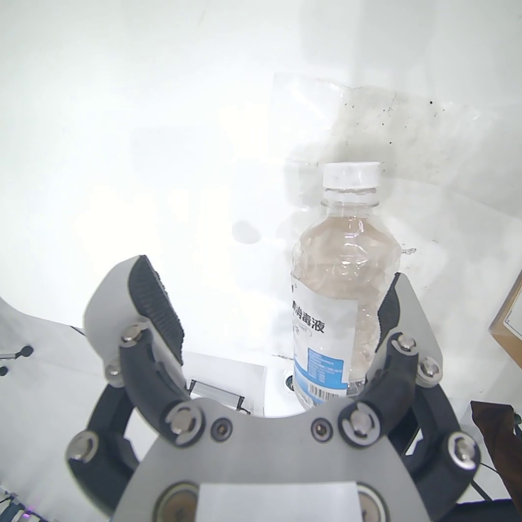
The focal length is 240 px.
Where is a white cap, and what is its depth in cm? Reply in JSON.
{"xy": [348, 174], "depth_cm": 11.2}
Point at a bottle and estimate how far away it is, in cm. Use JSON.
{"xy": [345, 260], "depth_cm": 12.0}
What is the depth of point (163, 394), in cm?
6.7
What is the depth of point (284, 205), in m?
0.169
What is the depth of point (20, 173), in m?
0.184
